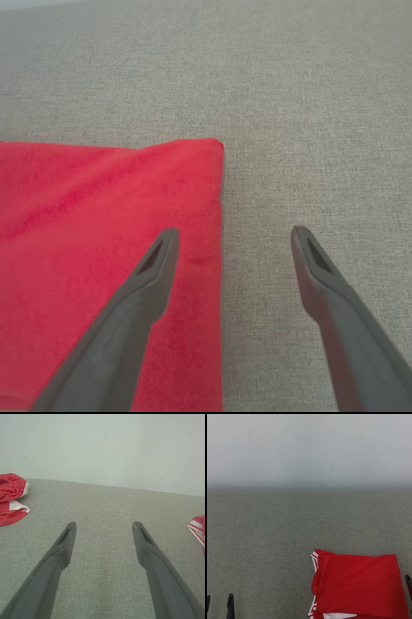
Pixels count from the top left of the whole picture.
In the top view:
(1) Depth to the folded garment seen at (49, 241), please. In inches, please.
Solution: Depth: 7.0 in.
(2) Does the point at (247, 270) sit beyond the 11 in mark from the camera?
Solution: no
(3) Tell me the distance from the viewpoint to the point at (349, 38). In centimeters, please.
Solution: About 25.9 cm from the camera.
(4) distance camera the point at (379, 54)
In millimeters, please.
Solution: 244 mm, roughly.
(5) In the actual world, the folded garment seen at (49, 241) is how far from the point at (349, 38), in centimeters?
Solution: Just about 30.2 cm.
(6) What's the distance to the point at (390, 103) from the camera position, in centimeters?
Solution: Roughly 21.4 cm.
